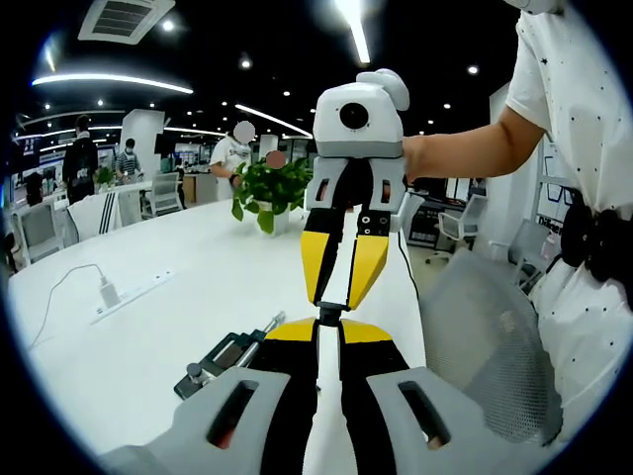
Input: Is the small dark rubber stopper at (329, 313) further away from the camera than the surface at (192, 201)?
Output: no
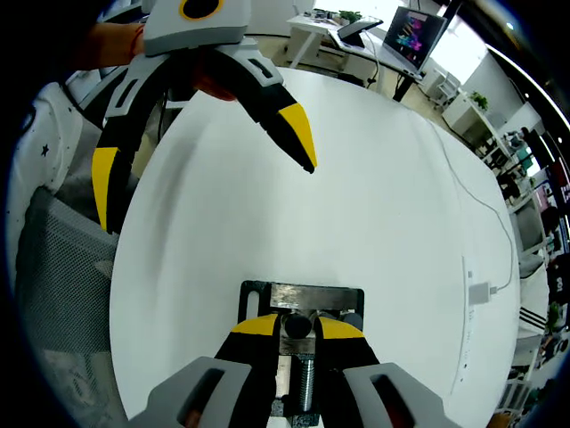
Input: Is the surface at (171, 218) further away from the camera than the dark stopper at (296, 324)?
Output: yes
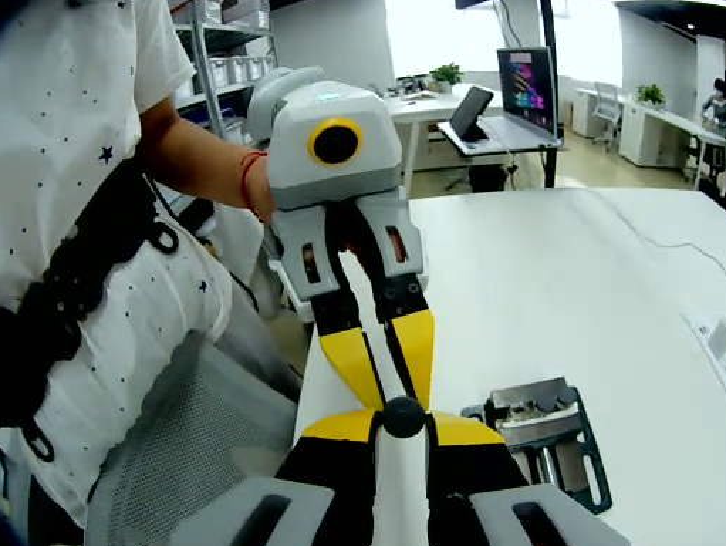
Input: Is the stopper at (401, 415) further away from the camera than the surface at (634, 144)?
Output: no
